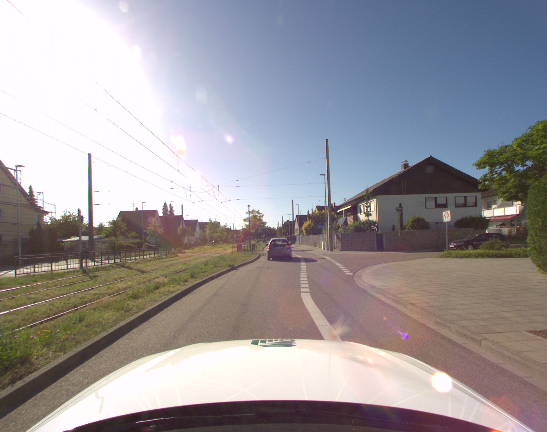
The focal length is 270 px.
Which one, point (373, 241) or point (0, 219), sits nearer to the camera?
point (373, 241)

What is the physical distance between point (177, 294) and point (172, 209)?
6583 cm

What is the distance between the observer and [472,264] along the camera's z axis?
11692 mm

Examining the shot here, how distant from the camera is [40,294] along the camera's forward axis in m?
7.80

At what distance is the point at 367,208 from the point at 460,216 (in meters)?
11.4

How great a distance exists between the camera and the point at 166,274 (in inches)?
460

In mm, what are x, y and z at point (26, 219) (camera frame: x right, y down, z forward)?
(-29935, 479, 32262)

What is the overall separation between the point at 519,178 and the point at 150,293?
17.5m

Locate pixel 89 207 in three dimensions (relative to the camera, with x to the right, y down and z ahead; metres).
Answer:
(-20.01, -0.83, 29.08)

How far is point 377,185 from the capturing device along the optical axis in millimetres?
35840

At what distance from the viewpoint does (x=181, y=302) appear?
20.7ft

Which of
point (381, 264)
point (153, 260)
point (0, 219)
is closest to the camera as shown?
point (381, 264)

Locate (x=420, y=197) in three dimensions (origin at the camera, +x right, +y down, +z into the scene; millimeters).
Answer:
(16106, -1953, 30095)

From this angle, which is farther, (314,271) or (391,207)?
(391,207)

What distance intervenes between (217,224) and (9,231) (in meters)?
32.4

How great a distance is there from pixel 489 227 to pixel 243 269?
2499cm

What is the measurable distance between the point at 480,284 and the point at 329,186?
22.8 m

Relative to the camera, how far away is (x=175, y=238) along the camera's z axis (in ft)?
215

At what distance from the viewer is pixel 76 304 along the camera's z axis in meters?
6.20

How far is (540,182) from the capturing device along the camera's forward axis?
274 inches

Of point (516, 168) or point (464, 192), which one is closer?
point (516, 168)

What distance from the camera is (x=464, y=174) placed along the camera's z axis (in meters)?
30.0

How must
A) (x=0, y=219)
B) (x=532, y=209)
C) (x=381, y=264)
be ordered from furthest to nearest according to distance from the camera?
1. (x=0, y=219)
2. (x=381, y=264)
3. (x=532, y=209)
